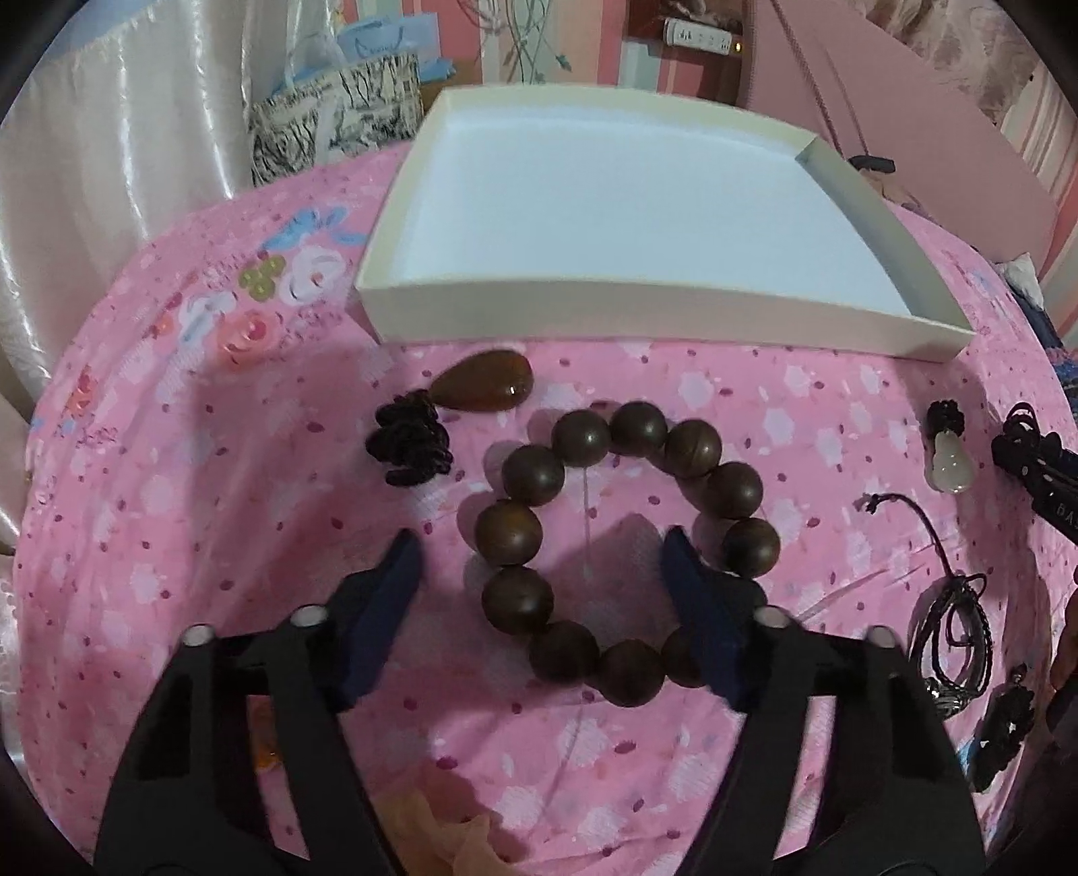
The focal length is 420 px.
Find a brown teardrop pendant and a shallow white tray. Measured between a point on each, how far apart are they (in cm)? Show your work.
Brown teardrop pendant: pixel (488, 381), depth ≈ 14.4 cm
Shallow white tray: pixel (552, 211), depth ≈ 20.2 cm
Offset in the image plane ≈ 10.3 cm
Depth offset = 20.2 − 14.4 = 5.8 cm
Total distance = √(offset in the image plane² + depth offset²) = √(10.3² + 5.8²) = 11.8 cm
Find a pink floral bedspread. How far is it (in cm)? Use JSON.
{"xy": [207, 482], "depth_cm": 12.4}
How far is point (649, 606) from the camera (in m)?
0.12
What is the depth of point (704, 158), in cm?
24.7
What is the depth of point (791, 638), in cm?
6.3
